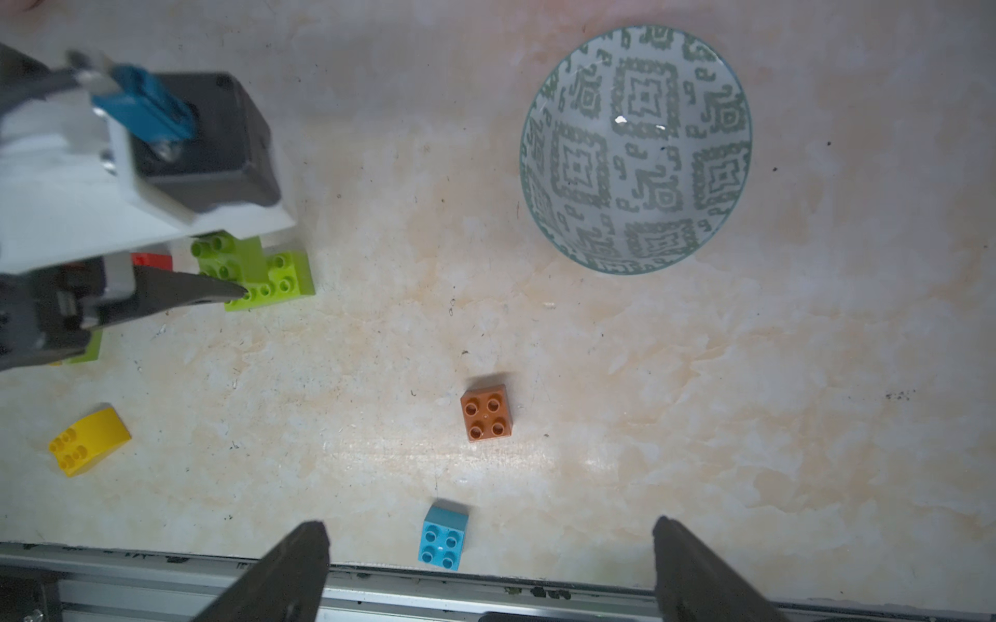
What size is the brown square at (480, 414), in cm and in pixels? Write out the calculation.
Real size ~ 3.2 cm
Edges: (463, 417), (508, 410)
Size in pixels = sqrt((508 - 463)**2 + (417 - 410)**2) = 46 px
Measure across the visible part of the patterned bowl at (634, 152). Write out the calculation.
Real size ~ 11.4 cm
Edges: (520, 149), (750, 149)
Size in pixels = 750 - 520 = 230 px
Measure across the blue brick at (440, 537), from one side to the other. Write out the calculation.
Real size ~ 3.1 cm
Edges: (422, 534), (463, 542)
Size in pixels = sqrt((463 - 422)**2 + (542 - 534)**2) = 42 px
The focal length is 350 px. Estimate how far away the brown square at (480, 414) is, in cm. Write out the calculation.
Depth = focal length * real size / size in pixels = 350 * 3.2 / 46 = 24.3 cm
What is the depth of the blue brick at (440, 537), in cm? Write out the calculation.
Depth = focal length * real size / size in pixels = 350 * 3.1 / 42 = 25.8 cm
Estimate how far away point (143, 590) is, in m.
0.322
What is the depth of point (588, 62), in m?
0.179
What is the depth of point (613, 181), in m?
0.221
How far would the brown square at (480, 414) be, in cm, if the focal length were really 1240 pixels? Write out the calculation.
Depth = focal length * real size / size in pixels = 1240 * 3.2 / 46 = 86.3 cm
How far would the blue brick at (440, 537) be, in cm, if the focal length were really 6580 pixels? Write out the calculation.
Depth = focal length * real size / size in pixels = 6580 * 3.1 / 42 = 485.7 cm
